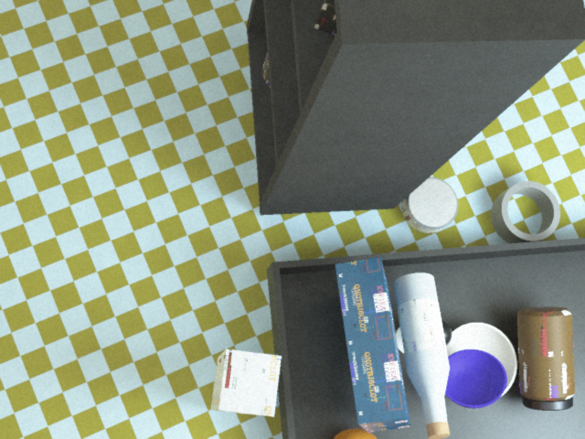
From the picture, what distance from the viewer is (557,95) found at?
1.52 m

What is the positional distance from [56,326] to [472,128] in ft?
2.24

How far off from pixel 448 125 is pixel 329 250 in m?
0.45

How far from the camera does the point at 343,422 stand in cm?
135.9

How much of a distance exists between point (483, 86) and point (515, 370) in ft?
2.04

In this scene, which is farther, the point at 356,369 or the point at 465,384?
the point at 465,384

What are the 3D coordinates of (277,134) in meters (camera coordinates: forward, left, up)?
(1.190, 0.020, 0.111)

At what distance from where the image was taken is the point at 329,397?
4.475 ft

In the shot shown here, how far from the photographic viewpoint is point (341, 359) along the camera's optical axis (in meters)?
1.38

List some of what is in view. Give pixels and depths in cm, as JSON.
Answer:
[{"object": "box", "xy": [372, 346], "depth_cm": 118.3}]

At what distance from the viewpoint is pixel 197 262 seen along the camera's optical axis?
1.38 meters

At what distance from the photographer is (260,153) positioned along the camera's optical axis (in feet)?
4.63

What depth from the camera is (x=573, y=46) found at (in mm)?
794

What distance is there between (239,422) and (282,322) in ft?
0.56

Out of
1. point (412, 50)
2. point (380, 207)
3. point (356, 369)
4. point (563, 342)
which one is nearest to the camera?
point (412, 50)

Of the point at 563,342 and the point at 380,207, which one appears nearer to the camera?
the point at 563,342

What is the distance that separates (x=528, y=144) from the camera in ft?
4.91

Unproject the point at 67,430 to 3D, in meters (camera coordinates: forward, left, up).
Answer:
(1.307, 0.325, -0.304)
